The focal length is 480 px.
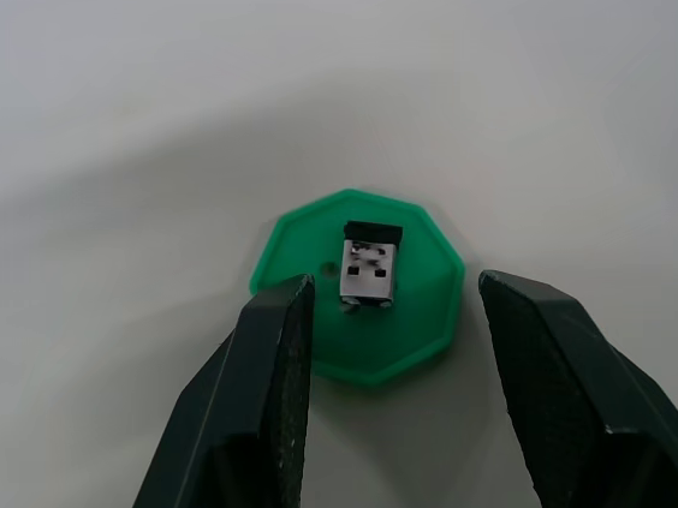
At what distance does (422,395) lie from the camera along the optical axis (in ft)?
0.329

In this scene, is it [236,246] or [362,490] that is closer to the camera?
[362,490]

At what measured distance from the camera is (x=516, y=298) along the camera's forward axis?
76mm

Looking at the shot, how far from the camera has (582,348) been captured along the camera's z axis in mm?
65

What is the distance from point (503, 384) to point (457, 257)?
0.102 ft

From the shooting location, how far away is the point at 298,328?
0.256 feet

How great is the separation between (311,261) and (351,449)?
0.044 m

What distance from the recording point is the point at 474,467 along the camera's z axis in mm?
92

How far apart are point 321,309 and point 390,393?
0.024 m

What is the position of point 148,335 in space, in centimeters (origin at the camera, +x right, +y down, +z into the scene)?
(-4.5, 1.9, 11.2)

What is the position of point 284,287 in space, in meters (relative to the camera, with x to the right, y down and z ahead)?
(-0.010, 0.006, 0.083)

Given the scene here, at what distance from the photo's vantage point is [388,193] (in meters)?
0.133

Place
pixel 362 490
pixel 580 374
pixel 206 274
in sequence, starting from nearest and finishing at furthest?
pixel 580 374 < pixel 362 490 < pixel 206 274

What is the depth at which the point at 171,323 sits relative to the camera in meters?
0.114

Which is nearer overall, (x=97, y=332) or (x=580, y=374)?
(x=580, y=374)

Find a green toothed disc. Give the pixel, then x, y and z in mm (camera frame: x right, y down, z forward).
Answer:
(357, 285), at (4, 7, 107)

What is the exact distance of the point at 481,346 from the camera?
10.5 cm

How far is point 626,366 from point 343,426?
0.055 metres
